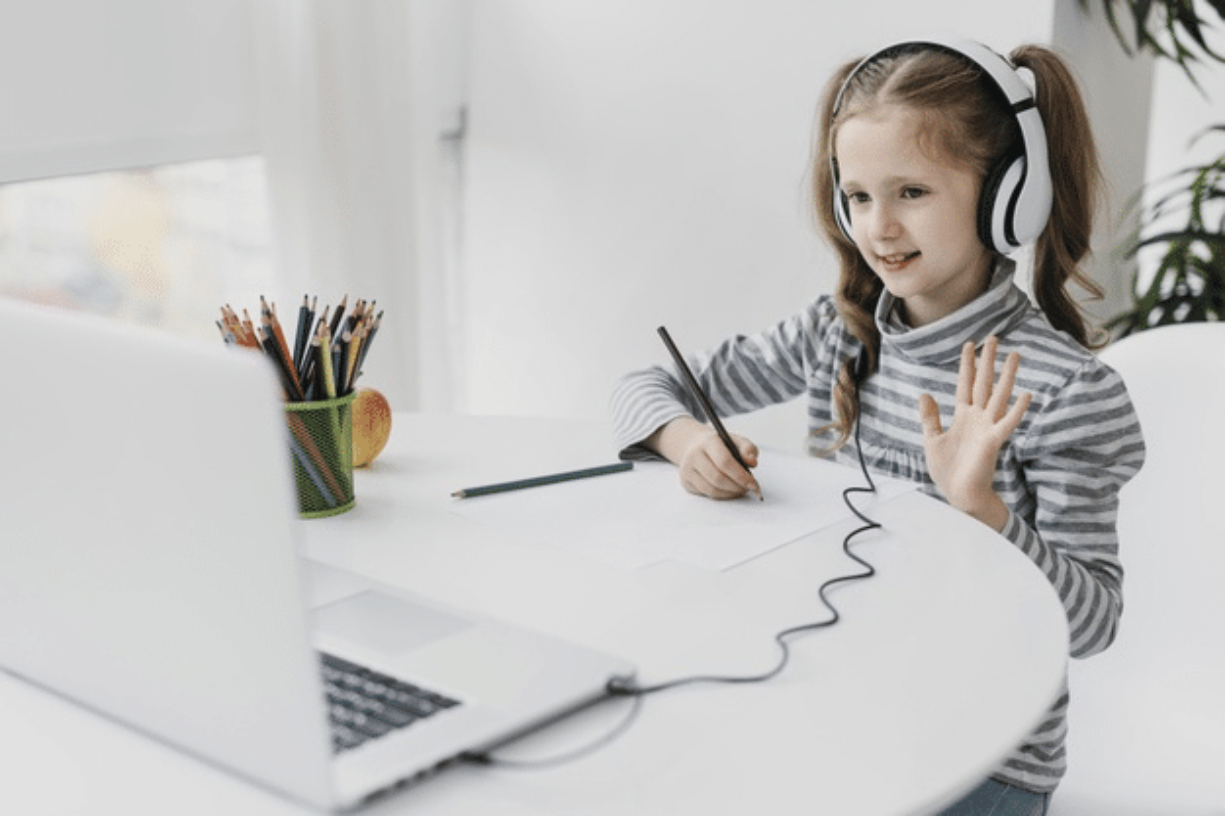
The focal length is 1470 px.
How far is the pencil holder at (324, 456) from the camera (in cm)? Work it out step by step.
Opposite edges: (319, 401), (334, 516)
Physical size across the line of sight ≈ 9.4 cm
Size in the image = √((334 - 319)² + (516 - 401)²) = 116 px
Distance = focal length × physical size / size in the image = 1470 × 9.4 / 116 = 119.1 cm
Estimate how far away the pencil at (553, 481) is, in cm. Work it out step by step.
Opposite edges: (451, 496), (633, 465)
Physical size across the line of sight ≈ 16.1 cm
Size in the image = √((633 - 451)² + (496 - 465)²) = 185 px
Distance = focal length × physical size / size in the image = 1470 × 16.1 / 185 = 127.9 cm
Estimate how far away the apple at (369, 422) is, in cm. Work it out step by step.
Opposite edges: (366, 387), (366, 467)
Physical size across the line of sight ≈ 7.2 cm
Size in the image = 467 - 387 = 80 px
Distance = focal length × physical size / size in the image = 1470 × 7.2 / 80 = 132.3 cm
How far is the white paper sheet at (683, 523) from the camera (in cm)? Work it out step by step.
Opposite edges: (454, 511), (867, 482)
Physical size across the line of sight ≈ 33.9 cm
Size in the image = √((867 - 454)² + (511 - 482)²) = 414 px
Distance = focal length × physical size / size in the image = 1470 × 33.9 / 414 = 120.4 cm
